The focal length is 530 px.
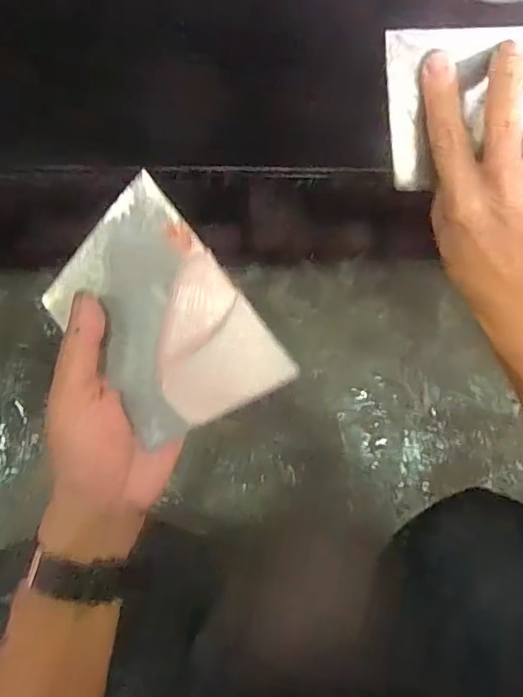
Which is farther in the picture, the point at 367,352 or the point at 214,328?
the point at 367,352

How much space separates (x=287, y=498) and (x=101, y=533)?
1.644 ft

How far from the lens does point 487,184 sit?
1.017 feet

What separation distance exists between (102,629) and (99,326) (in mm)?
183

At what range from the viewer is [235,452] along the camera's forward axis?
78.6 cm

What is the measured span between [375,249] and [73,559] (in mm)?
631

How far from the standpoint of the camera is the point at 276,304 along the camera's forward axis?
0.810 meters

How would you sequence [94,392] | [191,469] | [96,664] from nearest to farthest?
[94,392], [96,664], [191,469]

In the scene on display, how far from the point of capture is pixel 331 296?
82.4cm

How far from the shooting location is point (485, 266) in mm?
341

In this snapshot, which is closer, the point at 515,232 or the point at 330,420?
the point at 515,232

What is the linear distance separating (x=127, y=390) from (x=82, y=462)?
0.046 m

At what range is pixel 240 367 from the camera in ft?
1.015

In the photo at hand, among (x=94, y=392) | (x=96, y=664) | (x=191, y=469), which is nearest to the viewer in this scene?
(x=94, y=392)

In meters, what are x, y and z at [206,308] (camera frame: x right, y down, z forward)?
(-0.031, -0.024, 0.302)

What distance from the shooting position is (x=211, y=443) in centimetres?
78.0

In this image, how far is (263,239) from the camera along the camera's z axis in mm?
824

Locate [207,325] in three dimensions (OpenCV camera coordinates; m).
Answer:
(-0.031, -0.014, 0.304)

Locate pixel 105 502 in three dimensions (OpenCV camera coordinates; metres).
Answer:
(-0.088, 0.085, 0.310)

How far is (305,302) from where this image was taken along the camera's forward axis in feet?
2.707

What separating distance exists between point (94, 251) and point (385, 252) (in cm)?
58.4

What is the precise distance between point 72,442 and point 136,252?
0.362ft

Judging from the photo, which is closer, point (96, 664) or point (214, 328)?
point (214, 328)
